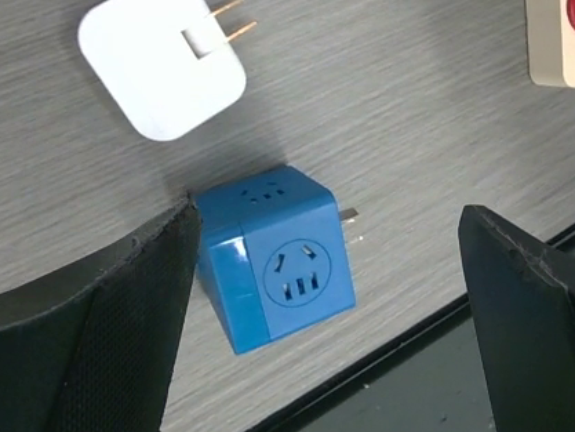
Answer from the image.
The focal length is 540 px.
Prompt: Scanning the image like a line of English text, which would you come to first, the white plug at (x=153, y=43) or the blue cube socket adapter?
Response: the white plug

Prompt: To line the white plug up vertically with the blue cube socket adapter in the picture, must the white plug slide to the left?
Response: no

